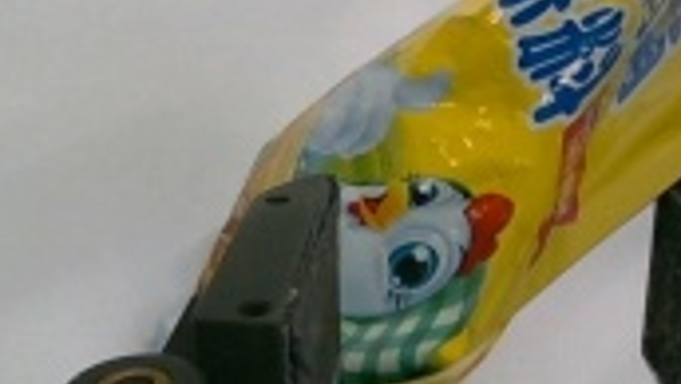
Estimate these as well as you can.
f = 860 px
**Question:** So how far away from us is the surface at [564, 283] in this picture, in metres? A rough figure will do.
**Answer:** 0.29 m

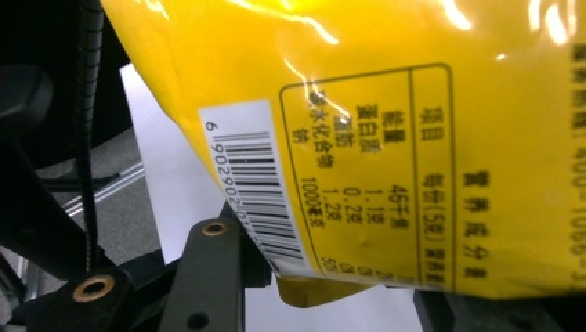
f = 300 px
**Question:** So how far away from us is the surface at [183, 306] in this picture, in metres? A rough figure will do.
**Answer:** 0.06 m

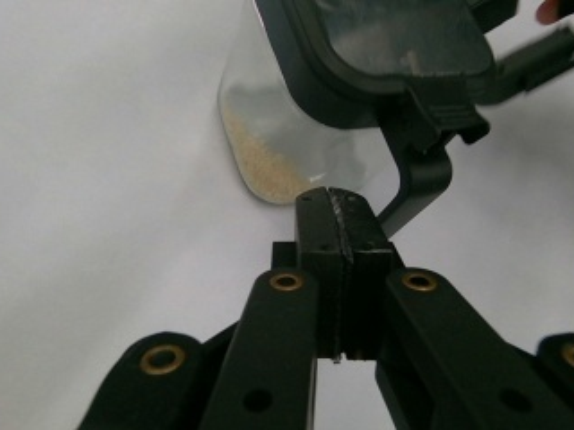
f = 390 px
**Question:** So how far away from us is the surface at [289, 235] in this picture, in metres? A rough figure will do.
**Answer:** 0.18 m

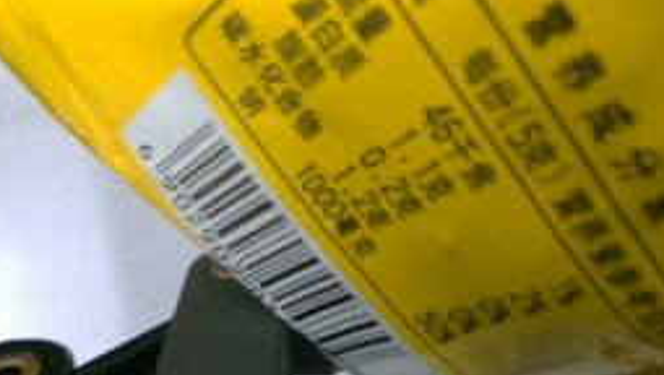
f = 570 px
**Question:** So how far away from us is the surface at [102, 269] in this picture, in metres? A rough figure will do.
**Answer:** 0.19 m

